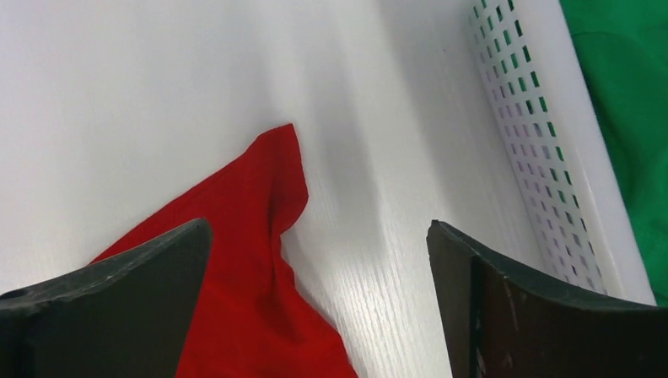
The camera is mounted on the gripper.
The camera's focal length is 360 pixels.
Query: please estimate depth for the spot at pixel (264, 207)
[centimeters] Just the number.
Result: 20
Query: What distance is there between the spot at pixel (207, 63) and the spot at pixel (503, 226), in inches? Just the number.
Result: 8
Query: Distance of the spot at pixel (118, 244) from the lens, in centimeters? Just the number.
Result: 20
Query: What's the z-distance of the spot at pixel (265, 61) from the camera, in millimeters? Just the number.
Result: 205
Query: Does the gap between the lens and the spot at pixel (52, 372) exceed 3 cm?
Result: yep
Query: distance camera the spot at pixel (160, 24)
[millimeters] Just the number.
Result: 198
